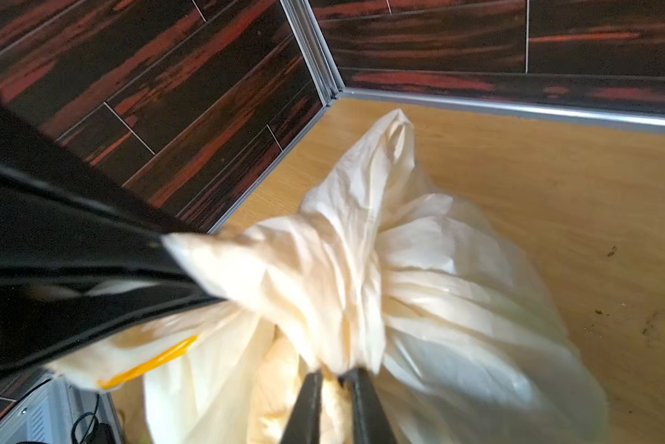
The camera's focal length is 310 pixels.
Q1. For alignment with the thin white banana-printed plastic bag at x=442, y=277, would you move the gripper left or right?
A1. Right

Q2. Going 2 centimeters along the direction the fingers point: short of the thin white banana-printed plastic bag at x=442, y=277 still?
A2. Yes

